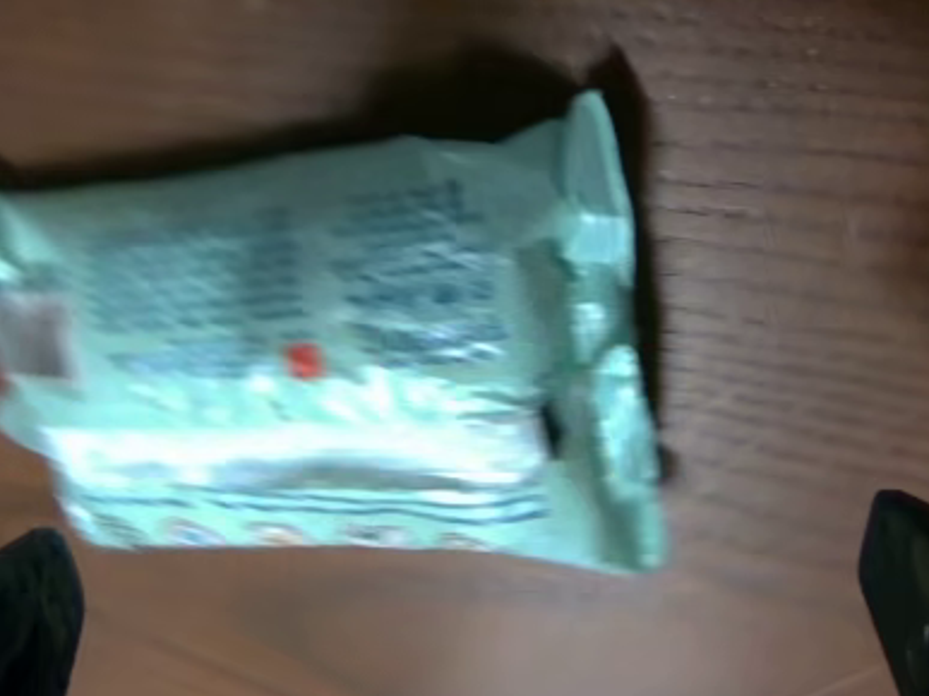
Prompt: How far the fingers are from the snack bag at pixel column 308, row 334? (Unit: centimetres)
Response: 4.1 centimeters in a straight line.

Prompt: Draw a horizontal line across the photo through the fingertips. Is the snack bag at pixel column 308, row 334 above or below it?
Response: In the photo, the snack bag at pixel column 308, row 334 is above the fingertips.

